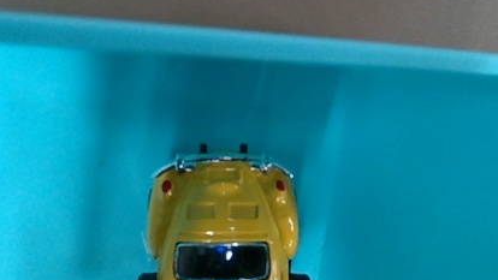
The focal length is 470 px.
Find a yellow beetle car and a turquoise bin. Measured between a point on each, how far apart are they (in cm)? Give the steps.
Yellow beetle car: at (223, 232), depth ≈ 13.1 cm
Turquoise bin: at (448, 167), depth ≈ 14.8 cm
Offset across the image ≈ 7.2 cm
Depth offset = 14.8 - 13.1 = 1.7 cm
Total distance = √(offset across the image² + depth offset²) = √(7.2² + 1.7²) = 7.4 cm
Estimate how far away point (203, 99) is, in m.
0.179
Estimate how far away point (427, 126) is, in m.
0.157
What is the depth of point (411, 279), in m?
0.167
